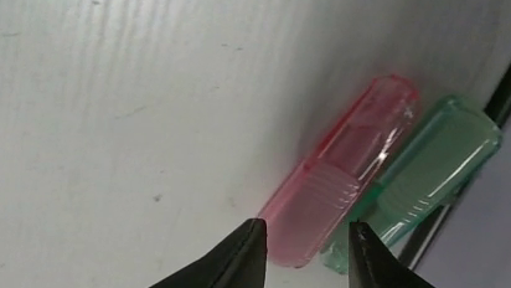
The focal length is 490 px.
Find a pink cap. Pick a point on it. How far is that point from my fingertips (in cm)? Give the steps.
Where the fingertips would meet: pixel (305, 232), depth ≈ 14.9 cm
Pink cap: pixel (328, 181), depth ≈ 17.8 cm
Forward = object depth - fingertip depth = 17.8 - 14.9 = 2.9 cm
Right of the fingertips ≈ 0.7 cm
Down from the fingertips ≈ -1.5 cm
Straight-line distance = sqrt(forward^2 + right^2 + down^2) = sqrt(2.9^2 + 0.7^2 + (-1.5)^2) = 3.3 cm
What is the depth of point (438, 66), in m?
0.17
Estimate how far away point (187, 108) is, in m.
0.17
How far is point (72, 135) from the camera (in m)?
0.17
